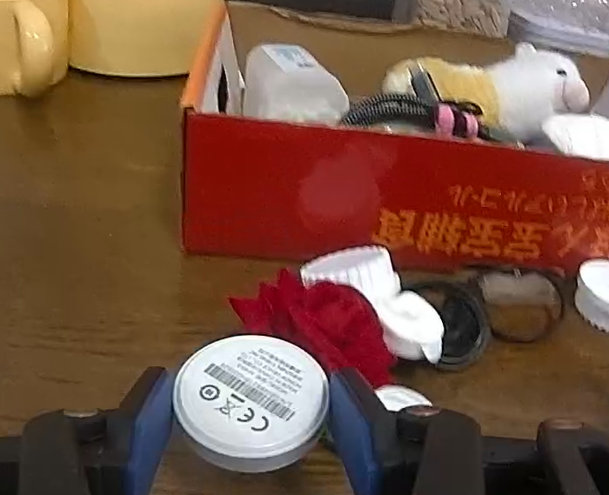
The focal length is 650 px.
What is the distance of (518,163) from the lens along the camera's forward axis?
0.887 feet

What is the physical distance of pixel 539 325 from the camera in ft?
0.916

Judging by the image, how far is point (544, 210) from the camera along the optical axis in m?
0.285

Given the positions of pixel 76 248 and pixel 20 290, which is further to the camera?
pixel 76 248

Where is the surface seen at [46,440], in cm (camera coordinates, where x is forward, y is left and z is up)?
(8.7, 3.7, -2.9)

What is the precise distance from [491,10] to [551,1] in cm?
13.2

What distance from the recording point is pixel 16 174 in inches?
13.38

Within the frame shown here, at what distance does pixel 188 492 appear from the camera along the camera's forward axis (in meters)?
0.188

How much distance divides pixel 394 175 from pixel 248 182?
0.062m

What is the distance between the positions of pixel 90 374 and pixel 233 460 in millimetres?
113

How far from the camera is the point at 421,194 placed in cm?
27.8

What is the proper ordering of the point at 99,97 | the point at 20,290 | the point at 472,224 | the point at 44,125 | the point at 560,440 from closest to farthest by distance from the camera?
1. the point at 560,440
2. the point at 20,290
3. the point at 472,224
4. the point at 44,125
5. the point at 99,97

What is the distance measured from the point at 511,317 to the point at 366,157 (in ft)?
0.317

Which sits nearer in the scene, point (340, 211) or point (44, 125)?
point (340, 211)

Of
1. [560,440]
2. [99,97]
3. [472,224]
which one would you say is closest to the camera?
[560,440]

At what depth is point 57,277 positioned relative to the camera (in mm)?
270

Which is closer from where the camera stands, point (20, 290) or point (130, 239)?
point (20, 290)

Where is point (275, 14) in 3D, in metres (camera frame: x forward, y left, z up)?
(0.446, 0.019, 0.167)

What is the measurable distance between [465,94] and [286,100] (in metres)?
0.113

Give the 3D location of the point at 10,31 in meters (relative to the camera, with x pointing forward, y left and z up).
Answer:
(0.404, 0.205, 0.151)

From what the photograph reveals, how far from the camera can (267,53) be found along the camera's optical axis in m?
0.359

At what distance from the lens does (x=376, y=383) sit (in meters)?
0.220

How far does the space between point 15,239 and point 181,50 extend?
0.252 m
